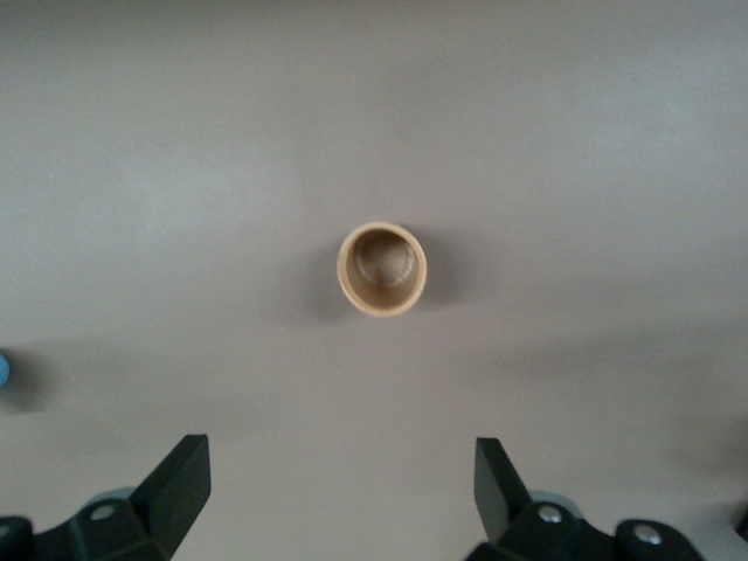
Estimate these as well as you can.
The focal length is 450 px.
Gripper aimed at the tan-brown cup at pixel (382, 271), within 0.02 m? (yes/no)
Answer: No.
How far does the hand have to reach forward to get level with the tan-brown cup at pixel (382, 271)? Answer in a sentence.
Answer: Counting only the direction the gripper points, the tan-brown cup at pixel (382, 271) is ahead of the jaw tips by 0.356 m.
